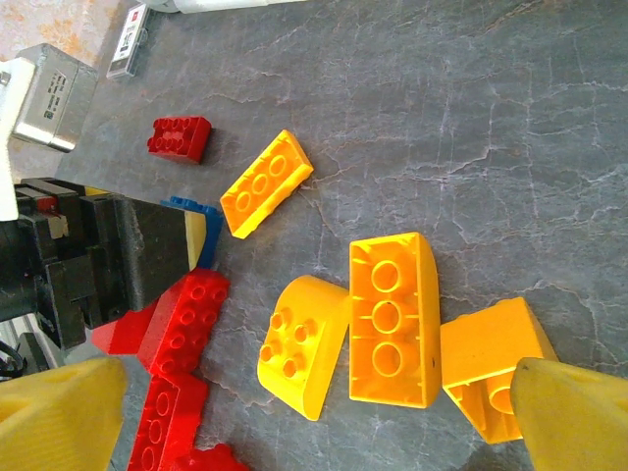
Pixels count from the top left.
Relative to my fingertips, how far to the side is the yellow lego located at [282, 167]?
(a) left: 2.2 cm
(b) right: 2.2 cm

a

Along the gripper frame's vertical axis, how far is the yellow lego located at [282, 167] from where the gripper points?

Up: 0.7 cm

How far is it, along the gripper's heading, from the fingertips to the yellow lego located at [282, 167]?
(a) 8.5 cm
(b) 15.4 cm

b

